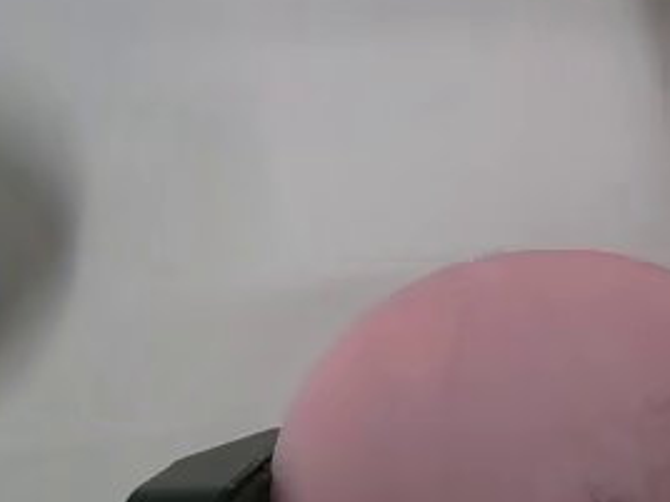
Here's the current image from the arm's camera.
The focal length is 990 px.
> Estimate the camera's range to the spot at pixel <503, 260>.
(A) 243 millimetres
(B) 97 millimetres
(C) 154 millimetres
(B) 97 millimetres
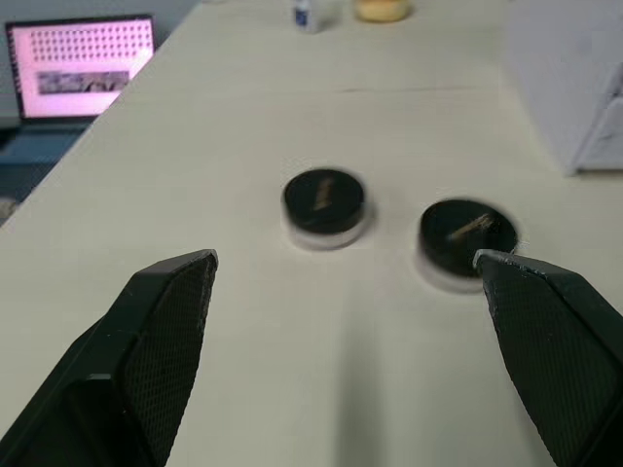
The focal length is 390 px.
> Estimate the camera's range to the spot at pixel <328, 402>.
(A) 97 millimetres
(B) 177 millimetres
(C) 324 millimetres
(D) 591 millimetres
(B) 177 millimetres
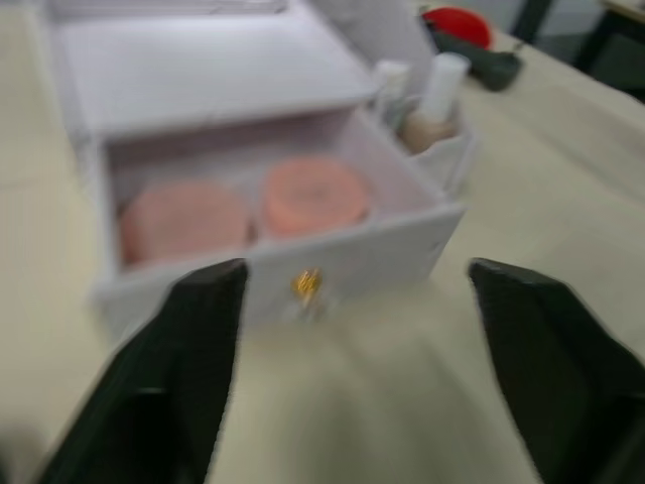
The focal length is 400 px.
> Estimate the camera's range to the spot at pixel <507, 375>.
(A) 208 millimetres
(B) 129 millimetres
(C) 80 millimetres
(C) 80 millimetres
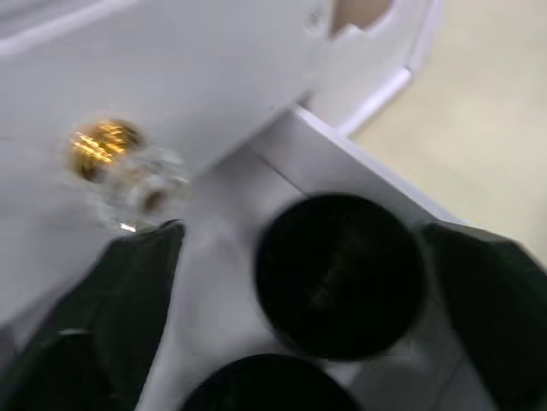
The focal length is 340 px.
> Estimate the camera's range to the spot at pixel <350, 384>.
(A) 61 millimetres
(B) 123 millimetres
(B) 123 millimetres
